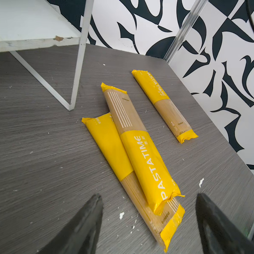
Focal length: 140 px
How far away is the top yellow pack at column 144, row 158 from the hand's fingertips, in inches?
7.4
